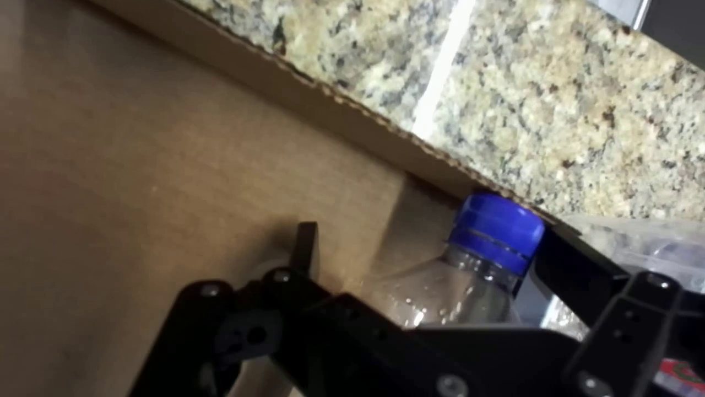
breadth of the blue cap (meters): 0.029
